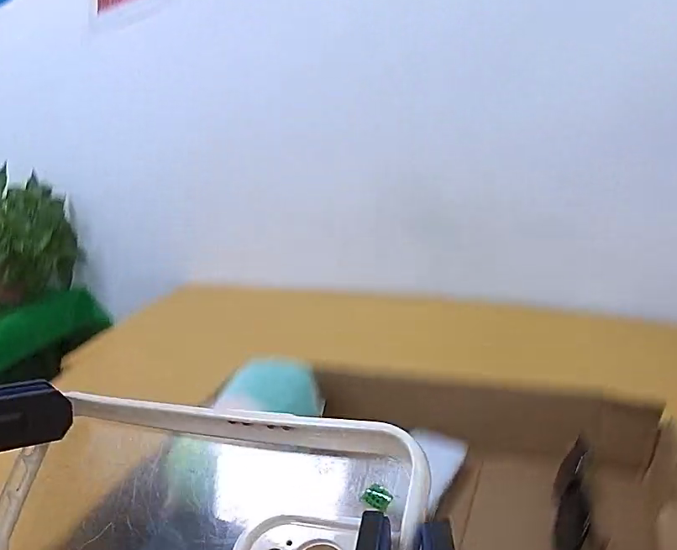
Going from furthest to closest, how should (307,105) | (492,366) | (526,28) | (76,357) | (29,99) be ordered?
(29,99) → (307,105) → (76,357) → (526,28) → (492,366)

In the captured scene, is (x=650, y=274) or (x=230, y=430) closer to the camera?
(x=230, y=430)

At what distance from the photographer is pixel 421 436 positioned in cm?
49.6

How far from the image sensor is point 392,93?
0.880 metres

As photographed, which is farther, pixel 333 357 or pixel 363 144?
pixel 363 144

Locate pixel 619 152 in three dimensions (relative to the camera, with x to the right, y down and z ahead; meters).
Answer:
(0.455, -0.228, 0.761)

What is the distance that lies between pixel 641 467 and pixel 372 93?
73.8 cm

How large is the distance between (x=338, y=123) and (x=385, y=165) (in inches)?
4.70

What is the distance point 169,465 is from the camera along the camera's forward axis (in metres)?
0.161

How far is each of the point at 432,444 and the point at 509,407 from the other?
8.4 cm

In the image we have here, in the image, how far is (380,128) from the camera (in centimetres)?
90.6

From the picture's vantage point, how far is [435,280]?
95.6 centimetres

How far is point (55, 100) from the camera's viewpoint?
116.6 cm

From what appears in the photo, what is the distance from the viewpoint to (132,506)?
15.4 cm

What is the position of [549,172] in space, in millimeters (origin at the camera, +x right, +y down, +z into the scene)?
(349, -187, 819)

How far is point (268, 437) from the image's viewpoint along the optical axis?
15.4 cm

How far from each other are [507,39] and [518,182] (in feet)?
0.840

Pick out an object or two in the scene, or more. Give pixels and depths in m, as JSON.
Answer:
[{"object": "sunglasses", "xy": [574, 507], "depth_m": 0.345}, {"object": "desk", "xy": [570, 331], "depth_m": 0.779}, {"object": "box", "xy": [537, 415], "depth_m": 0.460}]
